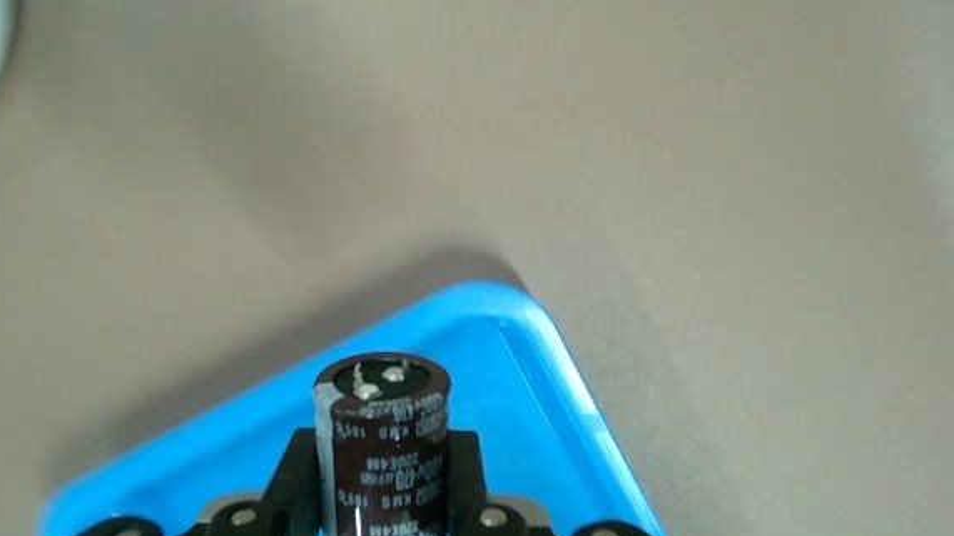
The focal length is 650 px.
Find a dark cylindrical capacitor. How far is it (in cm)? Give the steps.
Position in the image: (380, 401)
Edges: (321, 475), (445, 475)
Span in the image = 445 - 321 = 124 px
Physical span ~ 2.7 cm
Distance = focal length * physical span / span in the image = 650 * 2.7 / 124 = 14.2 cm
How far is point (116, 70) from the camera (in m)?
0.287
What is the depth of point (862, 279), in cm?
30.6
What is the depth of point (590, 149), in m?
0.295
